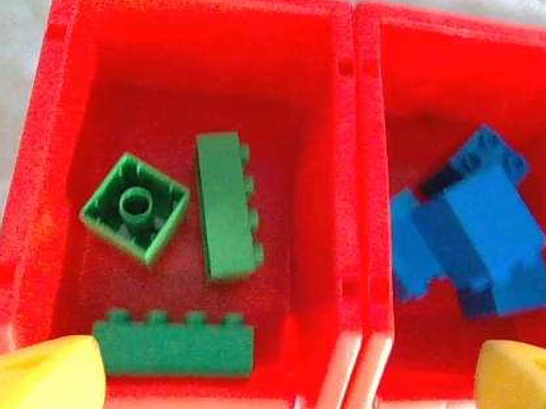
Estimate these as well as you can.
**If the left and right halves of the photo were swapped, would the green lego near <137, 207> end up in the left half?**
no

**Would a hand coming straight in from the right edge of the frame pass the green brick near <234, 256>'s horizontal position before reaching the blue brick near <480, 230>'s?**
no

**Reading this photo right to left, which comes first, the green brick near <234, 256> or the blue lego near <416, 264>?**
the blue lego

**In the camera image, which one lacks the other on its right side: the green lego near <137, 207> or the blue brick near <480, 230>?**
the blue brick

